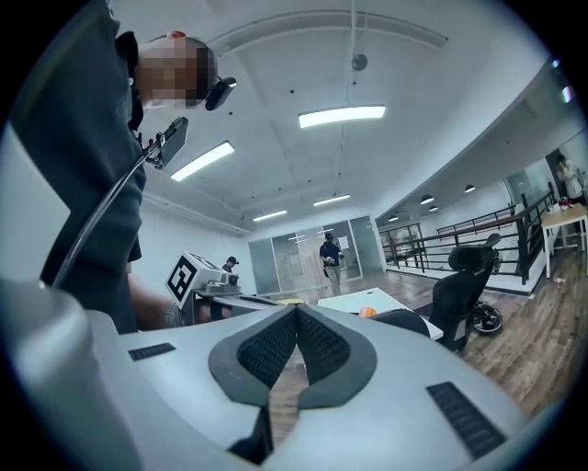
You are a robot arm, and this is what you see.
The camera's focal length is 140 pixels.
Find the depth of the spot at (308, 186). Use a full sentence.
From the look of it, the spot at (308, 186) is 4.61 m from the camera.
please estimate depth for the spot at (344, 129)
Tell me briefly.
The depth of the spot at (344, 129) is 2.42 m.
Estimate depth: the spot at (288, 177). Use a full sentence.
The spot at (288, 177) has a depth from the camera of 3.88 m.
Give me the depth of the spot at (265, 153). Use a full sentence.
Seen from the camera, the spot at (265, 153) lies at a depth of 2.83 m.
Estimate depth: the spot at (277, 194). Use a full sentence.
The camera sees the spot at (277, 194) at a depth of 4.76 m.
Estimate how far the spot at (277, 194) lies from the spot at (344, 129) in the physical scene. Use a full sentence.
distance from the spot at (344, 129) to the spot at (277, 194) is roughly 2.98 m
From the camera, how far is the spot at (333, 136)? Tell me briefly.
The depth at the spot at (333, 136) is 2.64 m.
